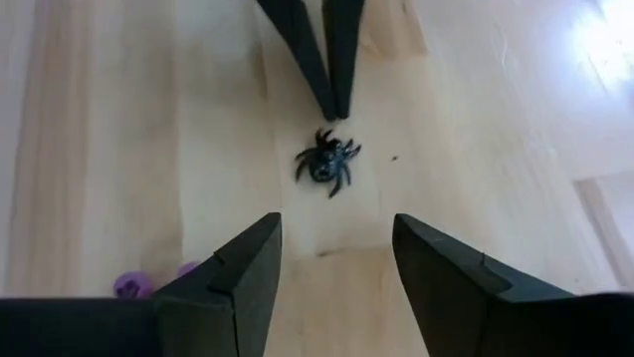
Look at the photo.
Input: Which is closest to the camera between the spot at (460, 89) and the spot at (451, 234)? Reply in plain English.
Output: Going with the spot at (451, 234).
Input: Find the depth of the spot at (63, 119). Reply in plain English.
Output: Estimated at 15.7 cm.
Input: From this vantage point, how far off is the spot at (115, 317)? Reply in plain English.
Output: About 3.4 cm from the camera.
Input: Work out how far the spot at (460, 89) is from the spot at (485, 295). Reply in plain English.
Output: The distance is about 12.8 cm.
